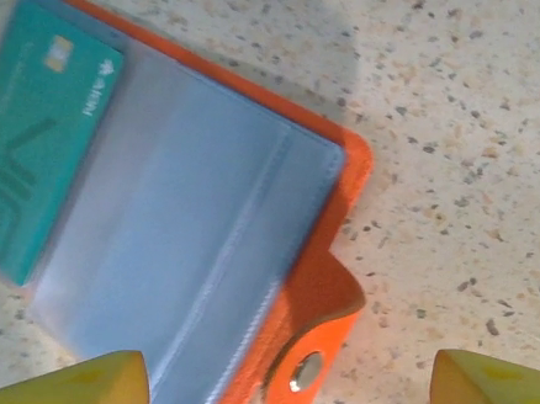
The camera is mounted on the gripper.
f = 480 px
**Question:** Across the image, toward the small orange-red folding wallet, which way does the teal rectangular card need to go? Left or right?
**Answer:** Right.

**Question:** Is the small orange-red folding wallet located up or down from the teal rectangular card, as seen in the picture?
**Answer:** Down.

